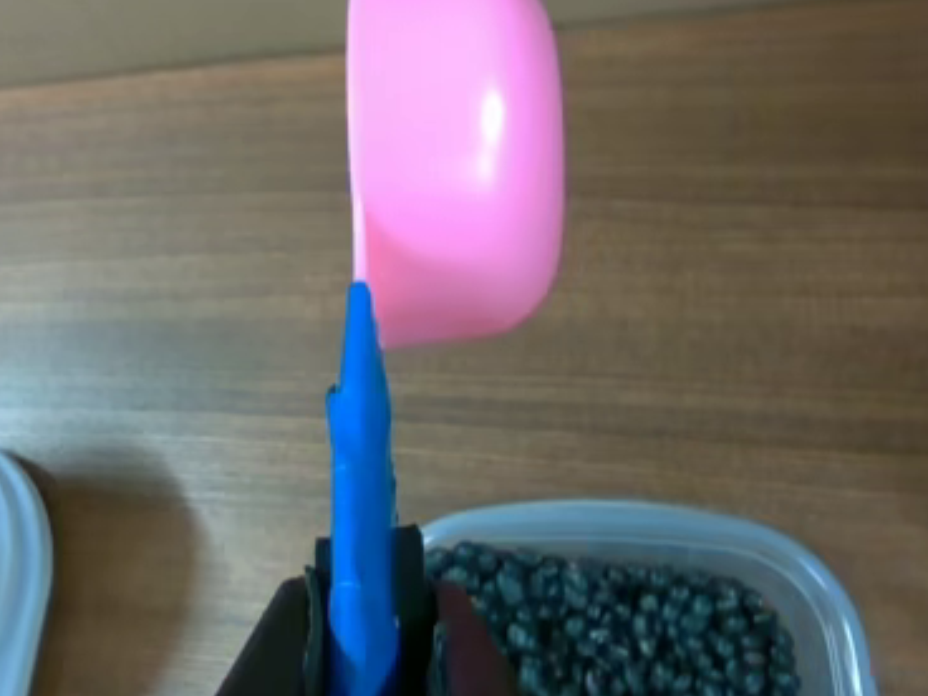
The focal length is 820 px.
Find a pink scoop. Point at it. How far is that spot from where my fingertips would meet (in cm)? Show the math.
Where the fingertips would meet: at (375, 621), depth ≈ 9.5 cm
Pink scoop: at (455, 119), depth ≈ 12.3 cm
Forward = object depth − fingertip depth = 12.3 − 9.5 = 2.8 cm
Right of the fingertips ≈ 1.2 cm
Down from the fingertips ≈ -6.5 cm
Straight-line distance = √(forward² + right² + down²) = √(2.8² + 1.2² + (-6.5)²) = 7.2 cm
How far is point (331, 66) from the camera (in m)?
0.50
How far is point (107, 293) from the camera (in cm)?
46.4
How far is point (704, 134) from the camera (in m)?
0.42
